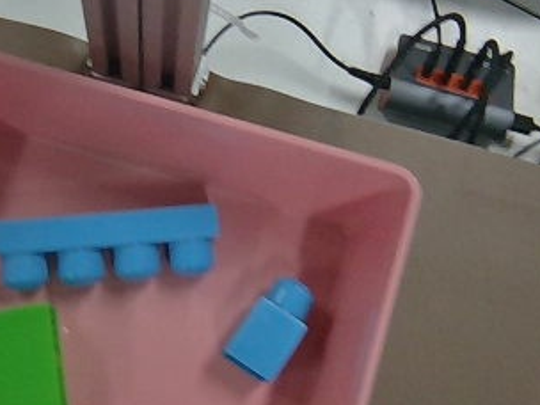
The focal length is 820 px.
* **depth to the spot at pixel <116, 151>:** 48.9 cm.
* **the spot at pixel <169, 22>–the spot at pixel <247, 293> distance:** 17.1 cm.
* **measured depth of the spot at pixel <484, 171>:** 53.2 cm.
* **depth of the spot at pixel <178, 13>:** 40.0 cm.
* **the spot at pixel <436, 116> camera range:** 62.4 cm.
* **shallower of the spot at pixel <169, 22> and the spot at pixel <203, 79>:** The spot at pixel <169, 22>.
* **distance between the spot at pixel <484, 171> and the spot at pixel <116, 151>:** 23.1 cm.
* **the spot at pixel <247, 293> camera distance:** 49.2 cm.
